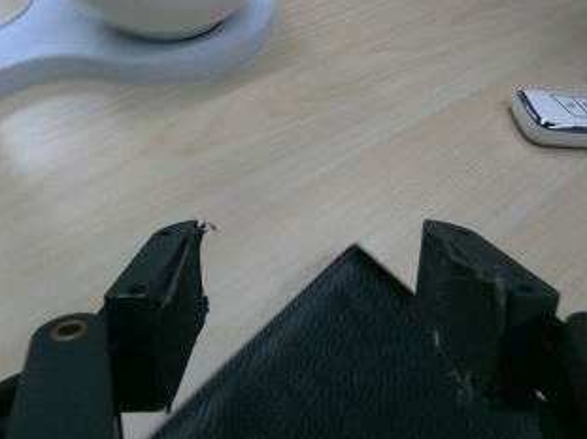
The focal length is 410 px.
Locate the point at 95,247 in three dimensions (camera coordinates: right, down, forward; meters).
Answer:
(-0.089, 0.013, 0.180)

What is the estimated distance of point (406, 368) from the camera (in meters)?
0.158

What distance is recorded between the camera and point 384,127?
24.9 cm

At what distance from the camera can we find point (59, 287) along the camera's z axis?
0.549 ft

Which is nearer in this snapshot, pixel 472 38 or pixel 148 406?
pixel 148 406

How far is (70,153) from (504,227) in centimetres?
22.9

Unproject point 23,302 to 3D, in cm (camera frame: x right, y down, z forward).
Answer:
(-11.0, 3.4, 16.2)

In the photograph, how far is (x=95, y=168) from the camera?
20.7 cm

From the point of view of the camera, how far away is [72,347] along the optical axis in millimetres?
60

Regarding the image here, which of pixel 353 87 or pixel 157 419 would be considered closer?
pixel 157 419

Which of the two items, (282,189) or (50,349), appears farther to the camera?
(282,189)

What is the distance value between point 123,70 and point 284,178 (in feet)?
0.405

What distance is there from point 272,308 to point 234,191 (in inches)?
2.60

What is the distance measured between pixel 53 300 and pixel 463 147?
22.8 centimetres

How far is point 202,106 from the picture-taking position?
243 millimetres

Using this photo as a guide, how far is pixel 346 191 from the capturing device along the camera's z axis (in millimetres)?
216

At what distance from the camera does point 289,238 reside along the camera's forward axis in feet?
0.638

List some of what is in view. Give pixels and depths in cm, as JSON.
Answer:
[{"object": "wallet", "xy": [350, 372], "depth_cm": 15.6}, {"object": "fob", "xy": [582, 117], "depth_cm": 24.5}]
